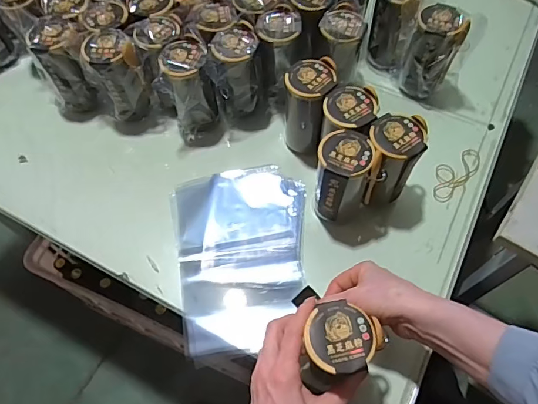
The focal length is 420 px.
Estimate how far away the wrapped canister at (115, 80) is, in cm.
63.8
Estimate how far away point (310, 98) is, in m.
0.578
